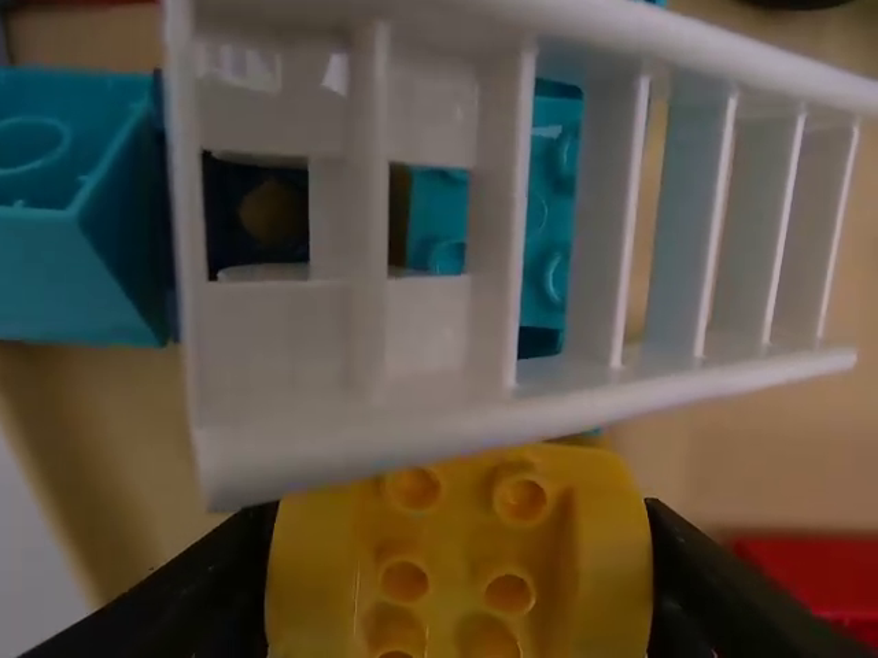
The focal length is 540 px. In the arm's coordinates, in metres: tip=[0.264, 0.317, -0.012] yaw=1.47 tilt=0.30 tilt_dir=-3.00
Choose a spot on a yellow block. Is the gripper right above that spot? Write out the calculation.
Yellow block: pixel (461, 529)
Spot straight below the gripper: (453, 528)
Gap right in the picture ~ 0.002 m
Gap up in the picture ~ 0.009 m
Picture right, in the arm's axes = (cos(yaw), sin(yaw)) = (cos(1.47), sin(1.47)) = (0.101, 0.995)
Picture up, in the arm's axes = (-sin(yaw), cos(yaw)) = (-0.995, 0.101)
Move = gap right * picture right + gap up * picture up = 0.002 * (0.101, 0.995) + 0.009 * (-0.995, 0.101) = (-0.009, 0.003) m
New position = tip + move = (0.264, 0.317) + (-0.009, 0.003) = (0.255, 0.320) m
Distance to move = sqrt((-0.009)**2 + 0.003**2) = 0.009 m
Lined up (within 0.02 m)? 0.009 < 0.02, so yes
